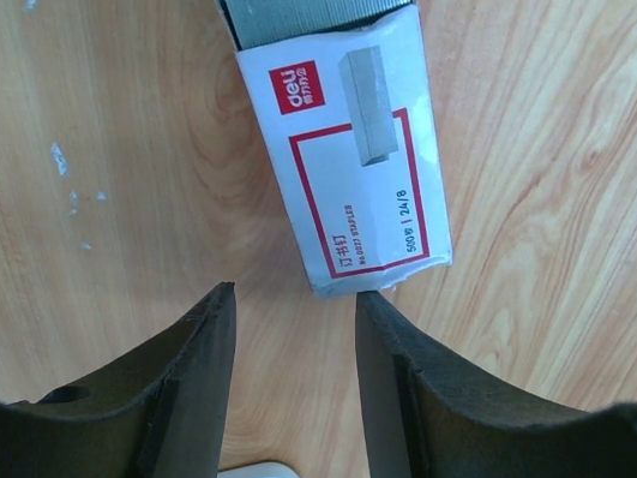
the spot at [307, 417] or the spot at [98, 400] in front ... the spot at [98, 400]
the spot at [197, 173] camera distance ... 0.13 meters
the spot at [632, 45] to the spot at [164, 428] straight line ... 0.13 meters
front-most of the spot at [322, 88], the spot at [164, 428] ... the spot at [164, 428]
farther target (the spot at [632, 45], the spot at [614, 354]) ... the spot at [614, 354]
measured distance the spot at [322, 88] to the spot at [197, 173] ... 0.04 meters
